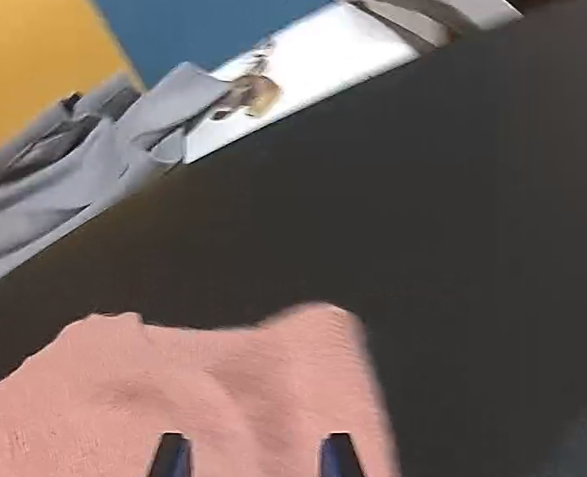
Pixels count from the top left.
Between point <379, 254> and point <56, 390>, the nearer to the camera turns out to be point <56, 390>.
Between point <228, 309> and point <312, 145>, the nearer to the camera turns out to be point <228, 309>.
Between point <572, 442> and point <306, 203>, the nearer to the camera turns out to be point <572, 442>.
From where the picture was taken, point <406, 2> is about 64.4 cm away.
